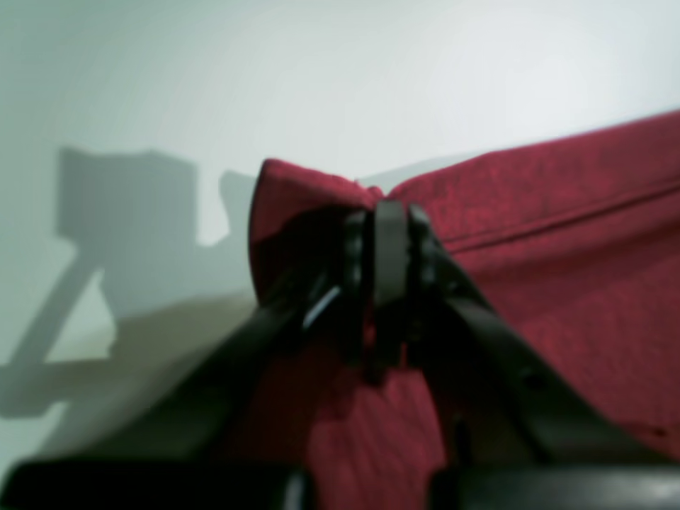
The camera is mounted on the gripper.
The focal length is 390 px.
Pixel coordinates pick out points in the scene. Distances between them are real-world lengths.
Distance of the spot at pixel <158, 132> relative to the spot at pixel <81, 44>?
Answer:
The 3D distance between the spot at pixel <81, 44> and the spot at pixel <158, 132> comes to 4.5 cm.
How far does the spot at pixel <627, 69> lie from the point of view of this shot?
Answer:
As far as I can tell, the spot at pixel <627, 69> is 18.7 cm from the camera.
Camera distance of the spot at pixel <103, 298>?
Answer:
From the lens, the spot at pixel <103, 298> is about 15.0 cm away.
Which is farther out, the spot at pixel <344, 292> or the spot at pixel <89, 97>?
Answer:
Comparing the spot at pixel <344, 292> with the spot at pixel <89, 97>, the object at greater depth is the spot at pixel <89, 97>.
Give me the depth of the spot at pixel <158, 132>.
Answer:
In this image, the depth of the spot at pixel <158, 132> is roughly 16.0 cm.
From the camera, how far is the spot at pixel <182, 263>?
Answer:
From where the picture was taken, the spot at pixel <182, 263> is about 15.4 cm away.
